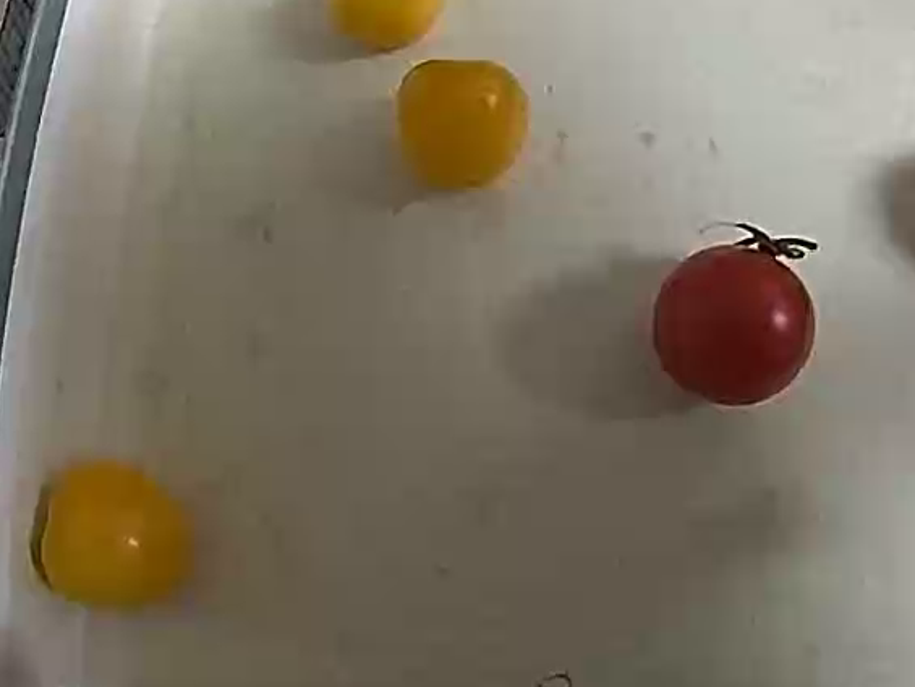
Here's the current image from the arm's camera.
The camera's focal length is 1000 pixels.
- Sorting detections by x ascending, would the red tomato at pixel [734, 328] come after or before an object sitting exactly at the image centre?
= after
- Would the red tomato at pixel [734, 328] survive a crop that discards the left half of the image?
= yes
